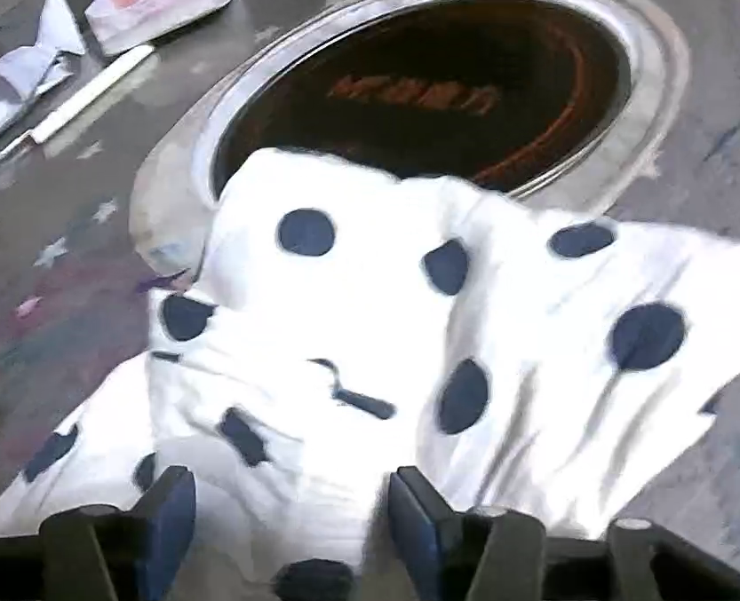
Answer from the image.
1. How much more distant from the viewpoint is pixel (425,558) than pixel (685,562)? Give it in centimeters. Number only.
2
2. How much more distant from the viewpoint is pixel (268,71) than pixel (273,323)? Give it in centimeters. Number only.
25
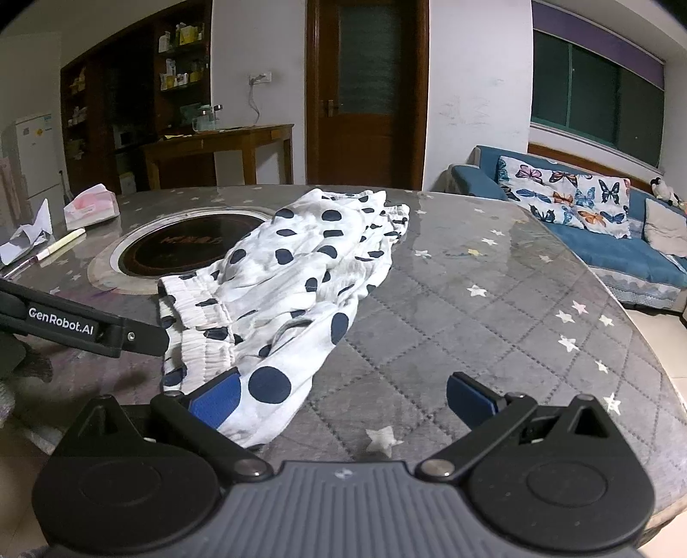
3. How much more distant from the viewpoint is pixel (582,139) than pixel (279,225)? Give it in centimeters. Number only.
166
4. How much more distant from the viewpoint is pixel (391,115) than pixel (95,377)? Give it in centimeters. Number only.
194
